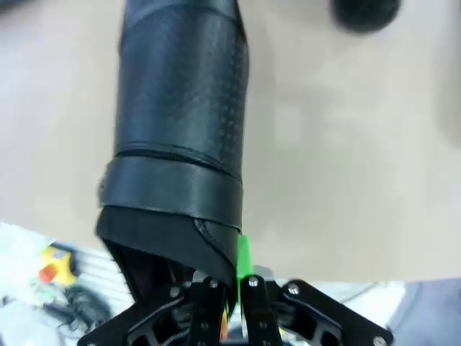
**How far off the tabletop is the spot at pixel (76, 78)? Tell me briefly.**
It's 0.0 cm up.

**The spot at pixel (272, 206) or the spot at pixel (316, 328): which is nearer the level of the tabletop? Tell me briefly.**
It's the spot at pixel (272, 206).

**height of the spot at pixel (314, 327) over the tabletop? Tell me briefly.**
It's 21.0 cm up.

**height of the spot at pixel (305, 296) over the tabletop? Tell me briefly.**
It's 20.1 cm up.

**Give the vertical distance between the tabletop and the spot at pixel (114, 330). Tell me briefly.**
Its height is 22.7 cm.

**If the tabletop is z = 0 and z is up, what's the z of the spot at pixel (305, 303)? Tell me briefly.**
It's 20.5 cm up.

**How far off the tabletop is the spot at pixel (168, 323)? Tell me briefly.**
Its height is 21.1 cm.

